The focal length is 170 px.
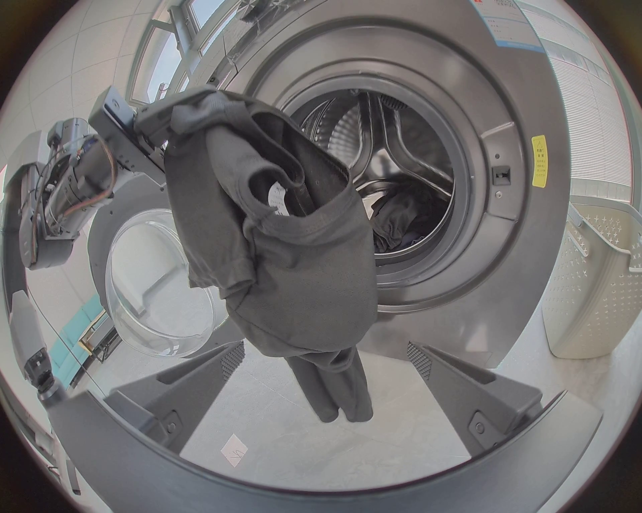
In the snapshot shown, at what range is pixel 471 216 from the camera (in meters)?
0.163

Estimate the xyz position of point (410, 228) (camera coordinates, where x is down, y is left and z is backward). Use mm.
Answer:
(-55, -179, -323)

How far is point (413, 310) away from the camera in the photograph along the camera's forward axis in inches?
11.45

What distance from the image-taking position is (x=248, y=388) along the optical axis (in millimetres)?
503

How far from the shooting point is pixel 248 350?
65.7cm

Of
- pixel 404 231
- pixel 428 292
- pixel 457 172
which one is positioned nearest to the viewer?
pixel 457 172

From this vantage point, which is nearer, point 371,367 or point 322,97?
point 322,97

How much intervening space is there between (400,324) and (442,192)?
1.181 ft

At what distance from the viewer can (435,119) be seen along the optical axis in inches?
5.00

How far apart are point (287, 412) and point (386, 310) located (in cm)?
43.4

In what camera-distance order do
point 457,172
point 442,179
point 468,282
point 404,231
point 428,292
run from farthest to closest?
point 442,179
point 404,231
point 428,292
point 468,282
point 457,172

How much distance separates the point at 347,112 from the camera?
0.395 meters

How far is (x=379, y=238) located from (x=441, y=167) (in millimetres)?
265

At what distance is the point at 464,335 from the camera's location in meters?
0.259

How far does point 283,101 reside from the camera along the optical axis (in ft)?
0.616

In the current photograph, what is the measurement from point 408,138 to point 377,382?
25.67 inches

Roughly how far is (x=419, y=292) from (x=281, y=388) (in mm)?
525

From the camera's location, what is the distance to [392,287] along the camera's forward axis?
0.288 m

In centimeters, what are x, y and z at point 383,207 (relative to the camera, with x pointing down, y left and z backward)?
(-10.5, -13.4, -35.7)

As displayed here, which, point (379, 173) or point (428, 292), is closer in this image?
point (428, 292)

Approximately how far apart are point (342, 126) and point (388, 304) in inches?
19.13

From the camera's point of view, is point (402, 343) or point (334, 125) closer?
point (402, 343)

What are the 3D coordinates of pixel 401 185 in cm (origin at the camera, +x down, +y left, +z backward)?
(-17.8, -20.3, -39.8)
